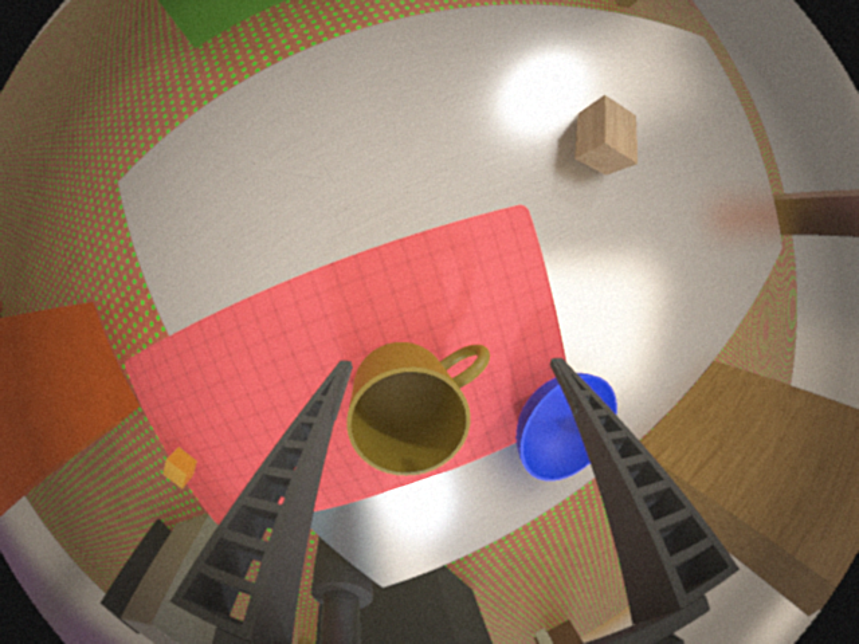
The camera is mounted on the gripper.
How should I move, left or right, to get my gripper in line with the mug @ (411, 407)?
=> Left
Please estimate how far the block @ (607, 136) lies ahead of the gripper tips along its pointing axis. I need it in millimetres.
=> 167 millimetres
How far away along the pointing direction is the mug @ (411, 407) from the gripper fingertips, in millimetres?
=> 84 millimetres
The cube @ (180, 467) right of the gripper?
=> No
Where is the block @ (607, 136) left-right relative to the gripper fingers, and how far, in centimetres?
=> Right by 16.2 centimetres
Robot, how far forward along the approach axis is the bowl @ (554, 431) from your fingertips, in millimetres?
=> 92 millimetres
